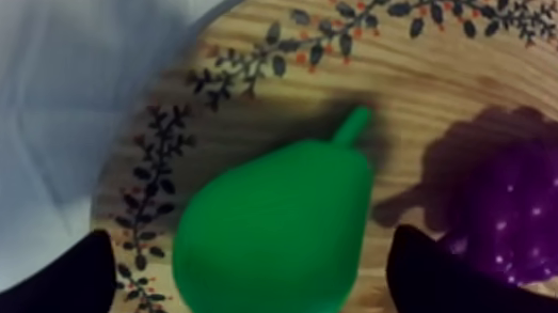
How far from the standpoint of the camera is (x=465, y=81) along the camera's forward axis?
0.534 feet

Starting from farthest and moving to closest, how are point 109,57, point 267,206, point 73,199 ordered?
point 73,199, point 109,57, point 267,206

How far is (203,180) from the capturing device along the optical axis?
170 mm

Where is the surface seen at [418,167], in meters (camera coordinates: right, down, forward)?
(0.063, 0.005, 0.179)

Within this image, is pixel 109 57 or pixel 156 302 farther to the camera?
pixel 156 302

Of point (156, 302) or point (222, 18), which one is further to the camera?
point (156, 302)

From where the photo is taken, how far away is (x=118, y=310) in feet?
0.639

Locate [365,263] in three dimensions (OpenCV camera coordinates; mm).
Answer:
(44, 53, 199)

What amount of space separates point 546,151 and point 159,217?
169mm

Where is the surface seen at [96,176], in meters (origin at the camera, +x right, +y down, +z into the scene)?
(-0.082, 0.009, 0.174)

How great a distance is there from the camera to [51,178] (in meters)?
0.171

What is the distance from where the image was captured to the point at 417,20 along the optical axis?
0.492ft

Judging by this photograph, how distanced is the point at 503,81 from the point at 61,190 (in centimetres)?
20.9

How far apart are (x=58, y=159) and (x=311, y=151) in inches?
4.46

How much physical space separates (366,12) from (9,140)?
16.5 centimetres

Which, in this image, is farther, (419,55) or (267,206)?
(419,55)

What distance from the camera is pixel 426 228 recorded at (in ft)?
0.630

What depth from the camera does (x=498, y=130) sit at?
172 millimetres

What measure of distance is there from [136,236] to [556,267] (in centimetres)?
19.2

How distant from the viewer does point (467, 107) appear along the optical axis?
16.8 centimetres

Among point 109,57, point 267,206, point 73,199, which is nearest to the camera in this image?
point 267,206

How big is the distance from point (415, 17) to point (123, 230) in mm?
154

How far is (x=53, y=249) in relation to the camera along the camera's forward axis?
18.6 centimetres
